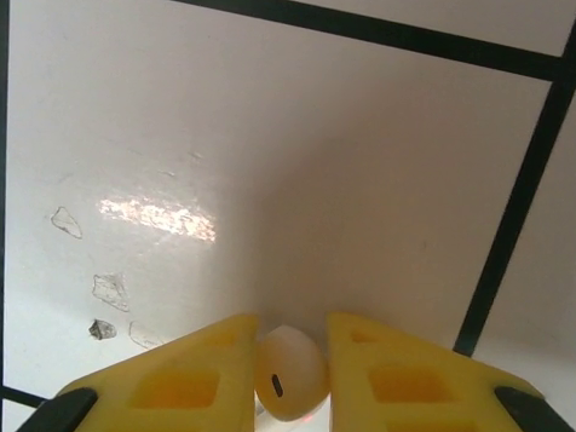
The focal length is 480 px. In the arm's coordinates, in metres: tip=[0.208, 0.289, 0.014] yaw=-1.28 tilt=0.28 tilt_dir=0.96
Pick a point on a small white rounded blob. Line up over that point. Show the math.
Small white rounded blob: at (289, 369)
Spot straight below the gripper: (293, 338)
Error right in the image ≈ 0.001 m
Error up in the image ≈ -0.001 m
Image right, in the arm's axes = (cos(yaw), sin(yaw)) = (cos(-1.28), sin(-1.28)) = (0.287, -0.958)
Image up, in the arm's axes = (-sin(yaw), cos(yaw)) = (0.958, 0.287)
Move = error right * image right + error up * image up = 0.001 * (0.287, -0.958) + (-0.001) * (0.958, 0.287) = (-0.001, -0.001) m
New position = tip + move = (0.208, 0.289) + (-0.001, -0.001) = (0.207, 0.288) m
Length of the move = sqrt((-0.001)^2 + (-0.001)^2) = 0.001 m
Lined up already (within 0.02 m)? 0.001 < 0.02, so yes
